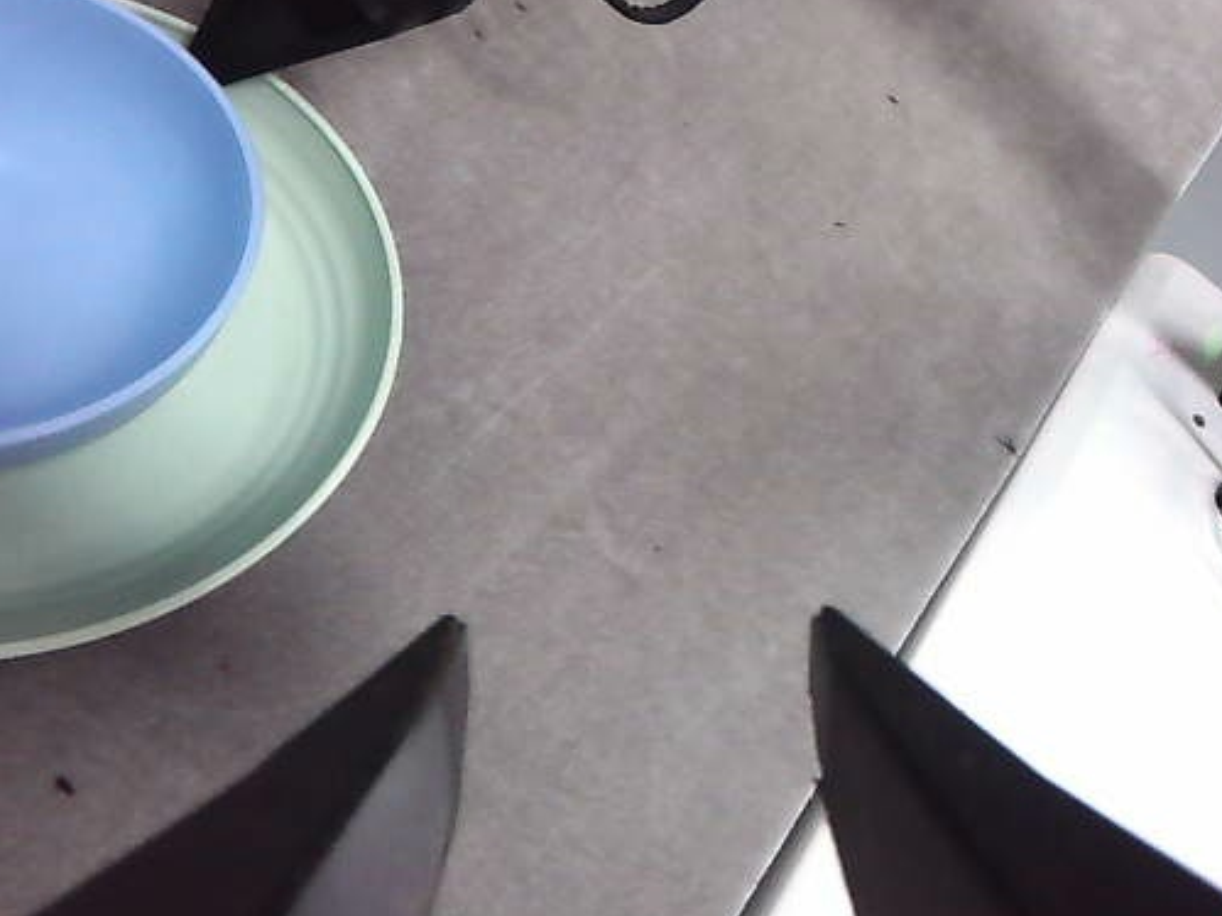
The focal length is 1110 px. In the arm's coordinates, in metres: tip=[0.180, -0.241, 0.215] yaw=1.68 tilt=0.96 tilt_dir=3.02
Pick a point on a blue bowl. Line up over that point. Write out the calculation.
Blue bowl: at (50, 182)
Going straight down, the gripper lands at: (409, 891)
Offset right in the picture ≈ -0.116 m
Offset up in the picture ≈ 0.159 m
Picture right, in the arm's axes = (cos(yaw), sin(yaw)) = (cos(1.68), sin(1.68)) = (-0.109, 0.994)
Picture up, in the arm's axes = (-sin(yaw), cos(yaw)) = (-0.994, -0.109)
Move = offset right × picture right + offset up × picture up = -0.116 × (-0.109, 0.994) + 0.159 × (-0.994, -0.109) = (-0.145, -0.133) m
Target = tip + move = (0.180, -0.241) + (-0.145, -0.133) = (0.035, -0.374) m
Distance to move = √((-0.145)² + (-0.133)²) = 0.197 m
Lined up already (within 0.02 m)? 0.197 ≥ 0.02, so no
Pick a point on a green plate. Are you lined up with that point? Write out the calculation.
Green plate: at (77, 547)
Going straight down, the gripper lands at: (409, 891)
Offset right in the picture ≈ -0.093 m
Offset up in the picture ≈ 0.076 m
Picture right, in the arm's axes = (cos(yaw), sin(yaw)) = (cos(1.68), sin(1.68)) = (-0.109, 0.994)
Picture up, in the arm's axes = (-sin(yaw), cos(yaw)) = (-0.994, -0.109)
Move = offset right × picture right + offset up × picture up = -0.093 × (-0.109, 0.994) + 0.076 × (-0.994, -0.109) = (-0.065, -0.101) m
Target = tip + move = (0.180, -0.241) + (-0.065, -0.101) = (0.115, -0.342) m
Distance to move = √((-0.065)² + (-0.101)²) = 0.120 m
Lined up (within 0.02 m)? 0.120 ≥ 0.02, so no
